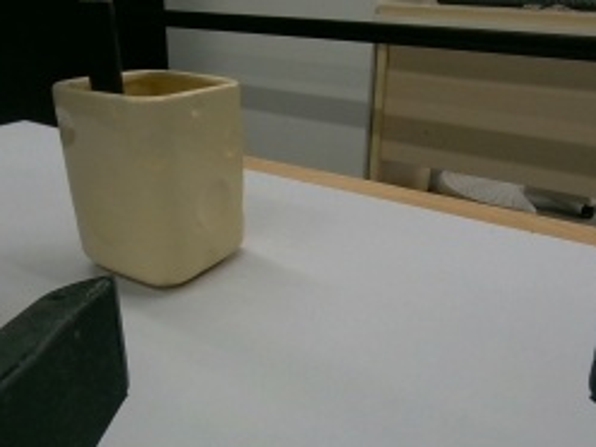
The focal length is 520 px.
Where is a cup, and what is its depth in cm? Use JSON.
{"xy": [155, 176], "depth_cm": 26.6}
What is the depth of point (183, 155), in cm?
27.0
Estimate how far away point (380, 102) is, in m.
1.502
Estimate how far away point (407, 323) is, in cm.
27.9
